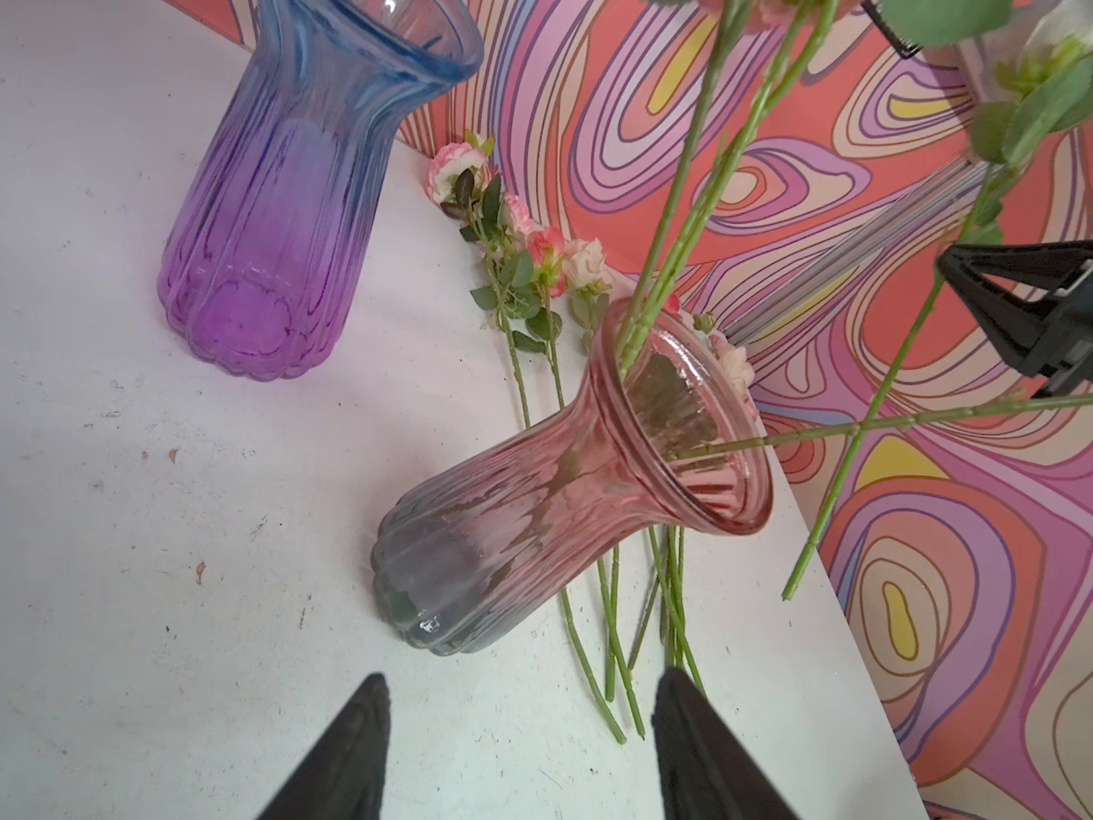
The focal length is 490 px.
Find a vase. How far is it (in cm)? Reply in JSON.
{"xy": [503, 528], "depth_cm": 23.4}
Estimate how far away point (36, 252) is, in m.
0.274
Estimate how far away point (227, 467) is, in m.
0.283
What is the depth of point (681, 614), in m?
0.444
